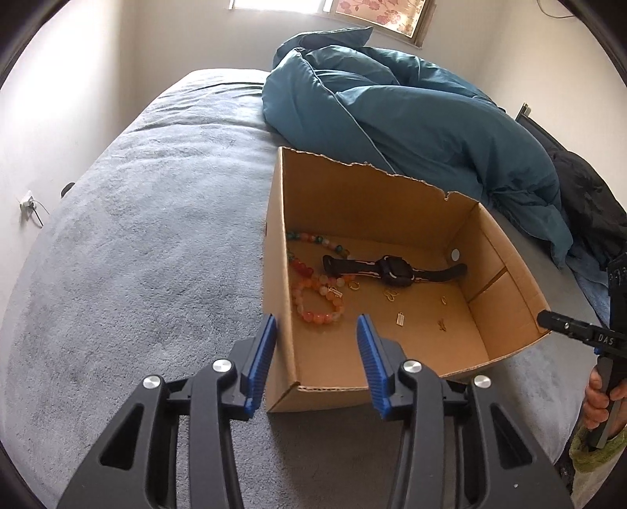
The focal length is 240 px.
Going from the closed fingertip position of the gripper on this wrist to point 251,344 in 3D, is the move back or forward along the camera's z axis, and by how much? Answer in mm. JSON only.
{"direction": "back", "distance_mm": 35}

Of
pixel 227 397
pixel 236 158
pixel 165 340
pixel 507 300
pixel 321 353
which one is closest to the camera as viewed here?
pixel 227 397

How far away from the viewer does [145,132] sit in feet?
1.280

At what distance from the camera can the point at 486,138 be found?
37.3 centimetres

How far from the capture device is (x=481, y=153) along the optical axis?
405 millimetres

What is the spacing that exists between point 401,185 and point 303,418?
0.264 metres

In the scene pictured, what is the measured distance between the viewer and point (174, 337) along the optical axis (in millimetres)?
175

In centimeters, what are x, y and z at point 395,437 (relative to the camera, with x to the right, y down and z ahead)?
(7.3, 15.5, 16.5)

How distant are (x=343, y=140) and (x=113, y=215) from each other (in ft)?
1.324

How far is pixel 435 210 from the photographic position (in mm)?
296

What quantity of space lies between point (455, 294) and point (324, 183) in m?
0.243

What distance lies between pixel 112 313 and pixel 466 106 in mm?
663

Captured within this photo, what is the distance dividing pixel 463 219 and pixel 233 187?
1.138 ft

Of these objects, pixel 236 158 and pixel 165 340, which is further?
pixel 236 158

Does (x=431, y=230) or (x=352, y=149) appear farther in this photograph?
(x=352, y=149)

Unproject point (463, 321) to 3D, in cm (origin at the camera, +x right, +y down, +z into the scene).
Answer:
(20.5, 7.9, 27.9)

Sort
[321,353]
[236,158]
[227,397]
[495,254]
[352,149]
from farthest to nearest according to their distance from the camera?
[352,149]
[236,158]
[495,254]
[321,353]
[227,397]

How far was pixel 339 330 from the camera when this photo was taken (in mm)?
230

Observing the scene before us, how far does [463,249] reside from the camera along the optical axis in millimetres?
318

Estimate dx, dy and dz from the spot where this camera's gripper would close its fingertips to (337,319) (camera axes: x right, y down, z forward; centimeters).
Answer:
(2.4, 2.1, 10.4)

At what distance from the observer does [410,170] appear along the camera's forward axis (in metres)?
0.445

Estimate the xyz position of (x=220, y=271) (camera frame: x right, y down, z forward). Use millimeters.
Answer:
(-94, 8, 229)

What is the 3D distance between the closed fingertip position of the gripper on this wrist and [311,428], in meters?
0.101

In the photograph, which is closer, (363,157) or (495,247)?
(495,247)

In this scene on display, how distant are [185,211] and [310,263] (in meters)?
0.171

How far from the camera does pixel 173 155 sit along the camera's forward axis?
347 millimetres

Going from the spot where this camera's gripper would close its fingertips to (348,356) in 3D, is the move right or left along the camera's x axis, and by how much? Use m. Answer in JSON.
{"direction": "right", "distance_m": 0.033}
